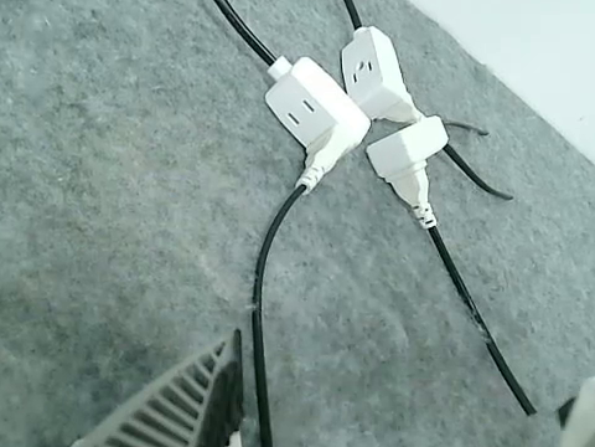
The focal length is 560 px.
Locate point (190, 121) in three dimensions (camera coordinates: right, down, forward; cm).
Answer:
(-4.7, -4.5, 24.8)

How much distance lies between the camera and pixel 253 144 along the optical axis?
0.269 m

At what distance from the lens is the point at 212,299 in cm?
21.4

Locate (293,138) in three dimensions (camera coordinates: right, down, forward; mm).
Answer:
(-2, -44, 293)

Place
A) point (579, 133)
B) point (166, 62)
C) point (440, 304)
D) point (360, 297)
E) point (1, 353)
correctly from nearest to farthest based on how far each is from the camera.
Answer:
point (1, 353)
point (166, 62)
point (360, 297)
point (440, 304)
point (579, 133)

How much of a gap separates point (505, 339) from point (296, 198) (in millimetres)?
188

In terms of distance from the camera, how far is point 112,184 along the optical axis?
206 millimetres

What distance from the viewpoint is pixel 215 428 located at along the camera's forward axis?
0.098m

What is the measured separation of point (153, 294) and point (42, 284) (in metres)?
0.037

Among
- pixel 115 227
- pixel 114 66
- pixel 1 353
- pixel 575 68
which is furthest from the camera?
pixel 575 68

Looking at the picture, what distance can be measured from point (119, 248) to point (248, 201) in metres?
0.070

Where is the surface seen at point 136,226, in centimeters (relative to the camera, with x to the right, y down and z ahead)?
(-5.9, 0.1, 20.6)

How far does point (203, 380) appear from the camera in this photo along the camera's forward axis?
0.105 m

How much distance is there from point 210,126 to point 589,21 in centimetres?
40.2

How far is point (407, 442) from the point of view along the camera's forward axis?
0.832ft

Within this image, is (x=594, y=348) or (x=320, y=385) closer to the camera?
(x=320, y=385)

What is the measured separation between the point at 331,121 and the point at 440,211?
0.126 meters

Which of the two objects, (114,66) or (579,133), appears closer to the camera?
(114,66)

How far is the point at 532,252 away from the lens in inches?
17.33

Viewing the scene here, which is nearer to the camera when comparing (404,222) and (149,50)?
(149,50)

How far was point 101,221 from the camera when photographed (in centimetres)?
19.7

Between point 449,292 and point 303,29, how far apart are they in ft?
0.594

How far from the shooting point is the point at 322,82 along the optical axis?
279 millimetres
